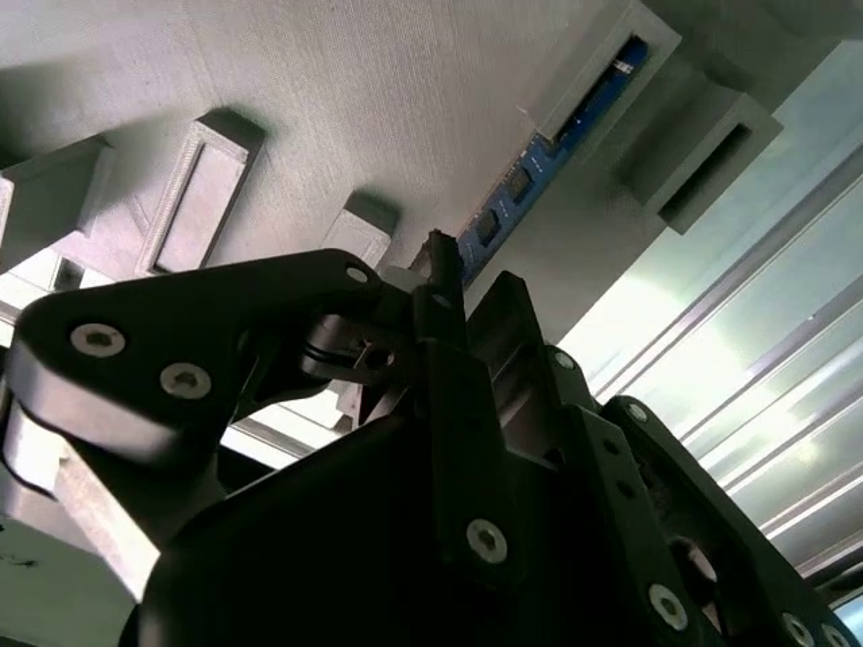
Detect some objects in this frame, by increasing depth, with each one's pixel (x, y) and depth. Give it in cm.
1. gray plastic slot holder: [592, 42]; 13.1 cm
2. gray plastic slot holder: [718, 135]; 13.2 cm
3. gray plastic slot holder: [46, 198]; 14.7 cm
4. gray plastic slot holder: [219, 151]; 15.1 cm

